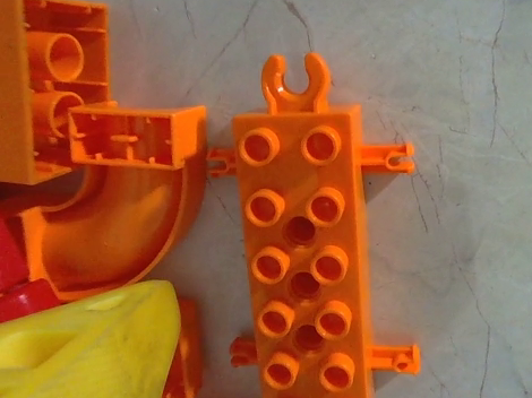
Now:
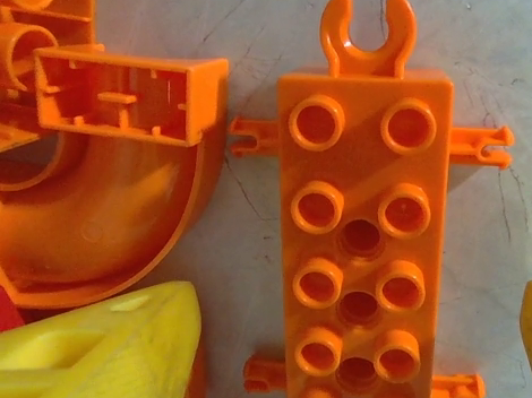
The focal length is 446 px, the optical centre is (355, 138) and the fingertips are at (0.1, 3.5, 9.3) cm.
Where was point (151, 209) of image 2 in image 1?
[151, 220]
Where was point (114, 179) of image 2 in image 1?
[125, 198]
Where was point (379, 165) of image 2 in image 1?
[305, 175]
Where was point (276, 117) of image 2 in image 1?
[234, 145]
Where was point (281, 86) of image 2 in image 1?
[234, 123]
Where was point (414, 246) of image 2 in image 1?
[338, 234]
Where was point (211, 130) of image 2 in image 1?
[192, 158]
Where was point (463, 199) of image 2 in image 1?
[387, 201]
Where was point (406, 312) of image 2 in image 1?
[336, 284]
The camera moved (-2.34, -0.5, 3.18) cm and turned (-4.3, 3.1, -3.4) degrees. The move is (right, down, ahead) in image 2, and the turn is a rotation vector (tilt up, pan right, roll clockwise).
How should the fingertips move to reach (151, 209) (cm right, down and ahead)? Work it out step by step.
Same point in image 1: (151, 220)
Lens distortion: small
With the camera's turn undone = (151, 220) rotated by (4.3, -3.1, 3.4) degrees = (120, 174)
Parallax in y = 174 - 209 = -35 px
Pixels from centre = 174 - 138 = 36 px
Depth = (focal length * move down - pixels from centre * move ahead) / parallax = (446 * (-0.5) - 36 * 3.18) / (-35) = (-223 - 114.48) / (-35) = -337.48 / (-35) = 9.6 cm
Right of the camera = (x - centre x) * depth / focal length = (151 - 355) * 9.6 / 446 = -4.4 cm
Down from the camera = (y - centre y) * depth / focal length = (209 - 138) * 9.6 / 446 = 1.5 cm
Offset = (right, down, depth) - fingertips = (-4.4, 1.5, 9.6) - (0.1, 3.5, 9.3) = (-4.5, -2.0, 0.3) cm
Between the fingers? maybe
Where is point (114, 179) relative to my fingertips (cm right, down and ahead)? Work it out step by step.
Same point in image 1: (125, 198)
Lens distortion: small
With the camera's turn undone = (125, 198) rotated by (4.3, -3.1, 3.4) degrees = (93, 151)
Parallax in y = 151 - 179 = -28 px
Pixels from centre = 151 - 138 = 13 px
Depth = (focal length * move down - pixels from centre * move ahead) / parallax = (446 * (-0.5) - 13 * 3.18) / (-28) = (-223 - 41.34) / (-28) = -264.34 / (-28) = 9.4 cm
Right of the camera = (x - centre x) * depth / focal length = (114 - 355) * 9.4 / 446 = -5.1 cm
Down from the camera = (y - centre y) * depth / focal length = (179 - 138) * 9.4 / 446 = 0.9 cm
Offset = (right, down, depth) - fingertips = (-5.1, 0.9, 9.4) - (0.1, 3.5, 9.3) = (-5.2, -2.6, 0.1) cm
Between the fingers? no
